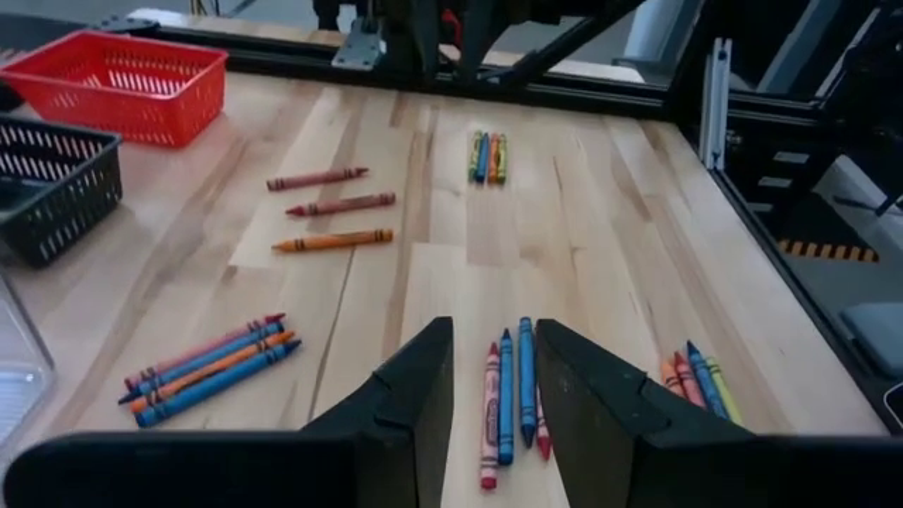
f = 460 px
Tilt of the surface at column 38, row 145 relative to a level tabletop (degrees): 78
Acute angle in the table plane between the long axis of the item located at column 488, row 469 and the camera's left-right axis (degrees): 86
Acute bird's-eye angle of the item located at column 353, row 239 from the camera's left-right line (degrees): 17
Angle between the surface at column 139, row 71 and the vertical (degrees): 13
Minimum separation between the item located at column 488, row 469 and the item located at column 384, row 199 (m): 0.168
